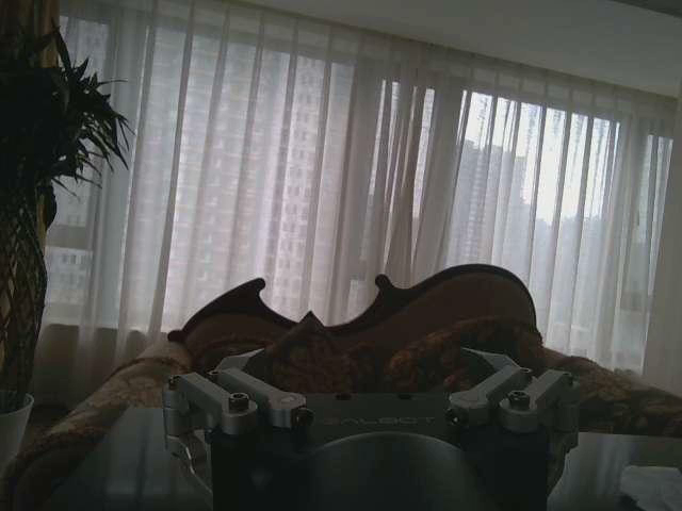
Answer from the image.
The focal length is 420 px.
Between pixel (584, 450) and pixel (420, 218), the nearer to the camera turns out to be pixel (584, 450).
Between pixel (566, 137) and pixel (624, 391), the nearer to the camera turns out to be pixel (624, 391).
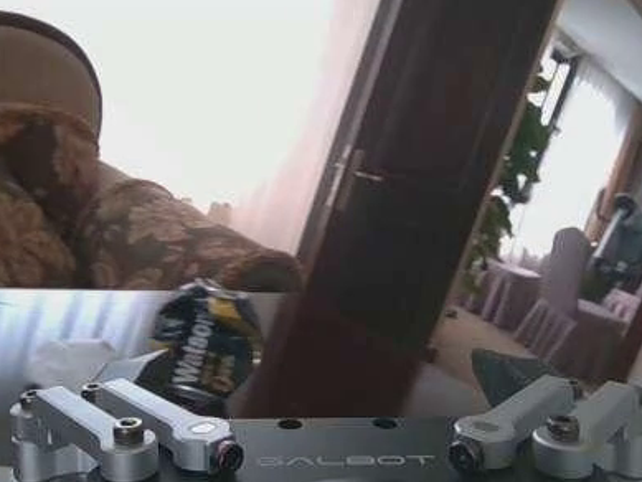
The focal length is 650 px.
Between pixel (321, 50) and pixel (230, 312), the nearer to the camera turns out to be pixel (230, 312).
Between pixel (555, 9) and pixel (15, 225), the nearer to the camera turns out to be pixel (15, 225).
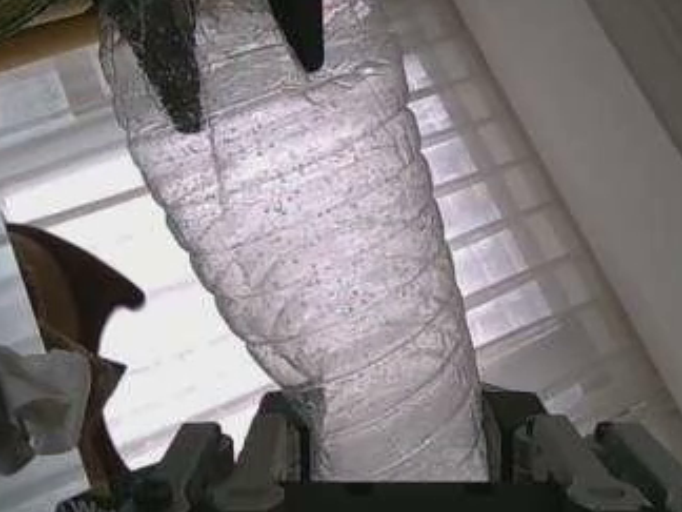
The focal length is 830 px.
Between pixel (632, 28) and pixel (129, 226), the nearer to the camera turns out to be pixel (632, 28).
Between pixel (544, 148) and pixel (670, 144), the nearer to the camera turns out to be pixel (670, 144).
